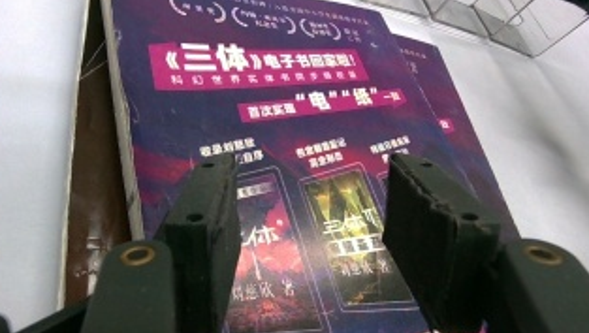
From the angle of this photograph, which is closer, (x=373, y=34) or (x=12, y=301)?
(x=12, y=301)

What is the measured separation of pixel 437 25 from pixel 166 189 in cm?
31.3

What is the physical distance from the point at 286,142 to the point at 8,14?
0.136 m

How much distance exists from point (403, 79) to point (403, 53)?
0.038 m

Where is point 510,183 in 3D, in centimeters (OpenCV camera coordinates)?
(15.3, 1.2, 29.4)

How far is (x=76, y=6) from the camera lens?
19.1 centimetres

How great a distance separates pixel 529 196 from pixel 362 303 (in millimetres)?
198

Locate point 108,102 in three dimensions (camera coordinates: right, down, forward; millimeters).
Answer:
(-79, -27, 168)

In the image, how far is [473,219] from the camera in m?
0.074

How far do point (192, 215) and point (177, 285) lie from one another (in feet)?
0.041

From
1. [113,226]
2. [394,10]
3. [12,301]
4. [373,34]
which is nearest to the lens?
[12,301]

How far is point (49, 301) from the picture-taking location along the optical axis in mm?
129

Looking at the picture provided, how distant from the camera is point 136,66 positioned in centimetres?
16.4

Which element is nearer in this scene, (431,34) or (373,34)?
(373,34)

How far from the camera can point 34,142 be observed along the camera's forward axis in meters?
0.151

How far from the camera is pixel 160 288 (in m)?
0.060

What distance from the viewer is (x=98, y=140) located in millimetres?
158

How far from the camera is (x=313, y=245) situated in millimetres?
166

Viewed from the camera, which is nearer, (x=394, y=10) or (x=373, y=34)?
(x=373, y=34)

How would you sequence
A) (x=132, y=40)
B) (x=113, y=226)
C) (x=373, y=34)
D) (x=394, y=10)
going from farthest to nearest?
(x=394, y=10), (x=373, y=34), (x=132, y=40), (x=113, y=226)

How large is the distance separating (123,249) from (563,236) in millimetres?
314

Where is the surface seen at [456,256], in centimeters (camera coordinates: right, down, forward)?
(2.8, 1.6, 7.3)

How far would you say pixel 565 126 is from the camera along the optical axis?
0.387 m
